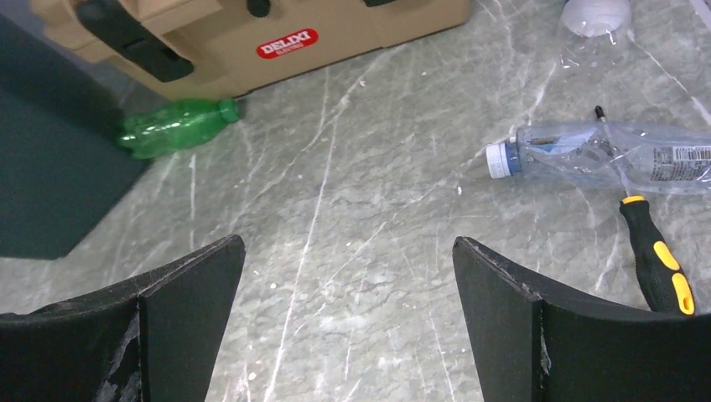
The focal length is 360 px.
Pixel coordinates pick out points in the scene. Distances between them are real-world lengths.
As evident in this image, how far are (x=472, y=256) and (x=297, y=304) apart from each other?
30.2cm

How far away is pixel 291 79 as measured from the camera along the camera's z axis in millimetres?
497

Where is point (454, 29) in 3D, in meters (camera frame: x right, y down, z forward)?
(0.111, -0.204, 0.434)

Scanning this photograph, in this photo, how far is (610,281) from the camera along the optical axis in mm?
303

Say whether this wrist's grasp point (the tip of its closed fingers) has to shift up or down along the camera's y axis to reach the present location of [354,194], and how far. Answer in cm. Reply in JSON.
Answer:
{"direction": "up", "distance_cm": 2.4}

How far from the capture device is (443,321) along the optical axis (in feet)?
1.11

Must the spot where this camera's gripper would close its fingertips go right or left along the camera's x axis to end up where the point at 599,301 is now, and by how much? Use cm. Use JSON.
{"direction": "right", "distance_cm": 6.0}

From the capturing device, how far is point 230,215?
45.8cm

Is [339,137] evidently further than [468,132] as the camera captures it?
Yes

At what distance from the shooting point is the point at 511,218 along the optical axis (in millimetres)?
346

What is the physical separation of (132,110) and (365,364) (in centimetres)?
55.0

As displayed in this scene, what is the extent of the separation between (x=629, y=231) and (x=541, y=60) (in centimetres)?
19.6

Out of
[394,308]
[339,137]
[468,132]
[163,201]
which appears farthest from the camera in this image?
[163,201]

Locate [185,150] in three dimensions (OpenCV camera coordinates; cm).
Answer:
(-25.4, -7.1, 52.2)

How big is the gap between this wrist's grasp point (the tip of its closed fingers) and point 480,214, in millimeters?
241

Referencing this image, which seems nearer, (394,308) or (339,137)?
(394,308)

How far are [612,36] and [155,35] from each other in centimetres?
46.6

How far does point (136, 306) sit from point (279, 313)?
1.083 ft

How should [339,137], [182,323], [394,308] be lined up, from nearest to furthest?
[182,323]
[394,308]
[339,137]

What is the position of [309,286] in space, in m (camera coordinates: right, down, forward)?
(-0.056, 0.093, 0.392)

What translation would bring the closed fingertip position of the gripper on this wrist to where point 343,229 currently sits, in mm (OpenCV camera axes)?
(-15, 14, 251)

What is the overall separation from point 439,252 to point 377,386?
0.455 feet

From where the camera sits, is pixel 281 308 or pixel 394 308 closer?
pixel 394 308

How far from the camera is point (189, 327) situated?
0.10 m

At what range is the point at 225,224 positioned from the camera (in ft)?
1.50

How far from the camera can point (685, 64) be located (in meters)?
0.34

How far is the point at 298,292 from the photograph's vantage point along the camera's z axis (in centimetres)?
39.4
